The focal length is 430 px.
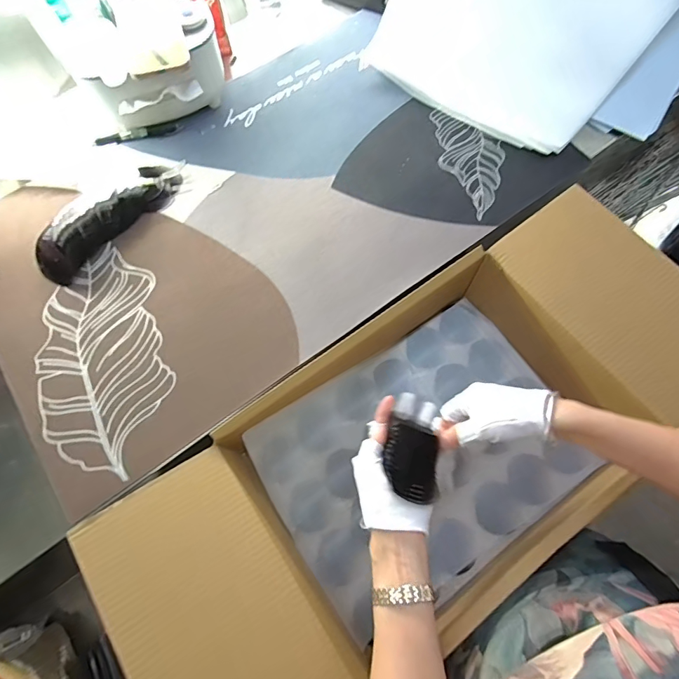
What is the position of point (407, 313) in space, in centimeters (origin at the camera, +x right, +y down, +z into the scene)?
(9.0, -3.5, 57.6)

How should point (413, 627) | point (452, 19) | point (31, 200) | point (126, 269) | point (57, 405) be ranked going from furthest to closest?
1. point (452, 19)
2. point (31, 200)
3. point (126, 269)
4. point (57, 405)
5. point (413, 627)

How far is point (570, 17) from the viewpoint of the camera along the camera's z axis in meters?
0.678

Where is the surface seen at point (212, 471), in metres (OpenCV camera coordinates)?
(-0.139, 0.145, 0.476)

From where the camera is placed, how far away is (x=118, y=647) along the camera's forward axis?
1.273ft

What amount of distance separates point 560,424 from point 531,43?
68.7cm

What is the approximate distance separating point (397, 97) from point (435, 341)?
14.86 inches

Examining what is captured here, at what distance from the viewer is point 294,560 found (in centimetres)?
47.2

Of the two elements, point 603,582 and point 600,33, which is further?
point 600,33

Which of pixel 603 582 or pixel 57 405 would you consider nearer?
pixel 603 582

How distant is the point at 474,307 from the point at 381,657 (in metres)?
0.462

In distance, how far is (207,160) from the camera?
0.650m

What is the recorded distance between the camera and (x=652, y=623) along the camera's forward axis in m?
0.238

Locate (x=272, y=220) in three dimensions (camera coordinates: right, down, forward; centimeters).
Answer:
(-9.0, -16.0, 58.7)

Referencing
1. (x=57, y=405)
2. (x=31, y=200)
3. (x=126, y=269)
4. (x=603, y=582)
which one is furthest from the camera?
(x=31, y=200)

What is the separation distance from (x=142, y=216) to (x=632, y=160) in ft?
2.717

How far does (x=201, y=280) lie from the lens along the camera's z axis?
0.563m

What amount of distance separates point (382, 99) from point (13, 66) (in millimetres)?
600

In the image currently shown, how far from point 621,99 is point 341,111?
0.400 metres

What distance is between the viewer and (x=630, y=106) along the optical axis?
61.6 cm

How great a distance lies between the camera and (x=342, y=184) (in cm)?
60.6

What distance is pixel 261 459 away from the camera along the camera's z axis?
22.31 inches

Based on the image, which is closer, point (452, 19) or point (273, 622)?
point (273, 622)
